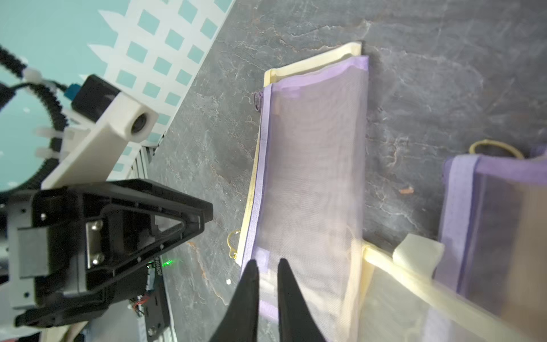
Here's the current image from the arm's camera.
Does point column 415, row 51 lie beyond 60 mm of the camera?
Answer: yes
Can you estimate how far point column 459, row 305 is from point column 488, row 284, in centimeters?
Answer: 2.9
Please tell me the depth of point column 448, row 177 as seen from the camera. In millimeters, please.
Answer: 114
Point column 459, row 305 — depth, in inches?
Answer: 3.9
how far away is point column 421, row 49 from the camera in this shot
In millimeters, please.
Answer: 153
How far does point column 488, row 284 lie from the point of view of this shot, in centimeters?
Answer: 11.0
